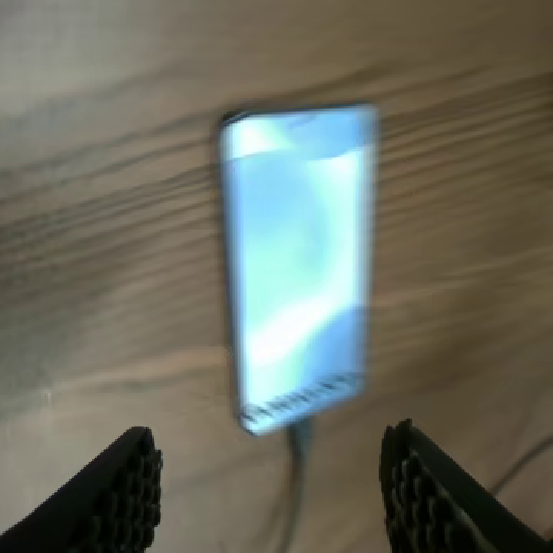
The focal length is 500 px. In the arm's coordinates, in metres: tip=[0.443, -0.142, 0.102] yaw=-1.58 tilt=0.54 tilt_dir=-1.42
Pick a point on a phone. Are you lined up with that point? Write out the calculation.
Phone: pixel (297, 152)
Going straight down, the gripper lands at: (99, 266)
Offset right in the image ≈ 0.083 m
Offset up in the image ≈ 0.039 m
Image right, in the arm's axes = (cos(yaw), sin(yaw)) = (cos(-1.58), sin(-1.58)) = (-0.009, -1.000)
Image up, in the arm's axes = (-sin(yaw), cos(yaw)) = (1.000, -0.009)
Move = offset right * image right + offset up * image up = 0.083 * (-0.009, -1.000) + 0.039 * (1.000, -0.009) = (0.038, -0.083) m
New position = tip + move = (0.443, -0.142) + (0.038, -0.083) = (0.481, -0.225) m
Distance to move = sqrt(0.038^2 + (-0.083)^2) = 0.091 m
Lined up (within 0.02 m)? 0.091 >= 0.02, so no
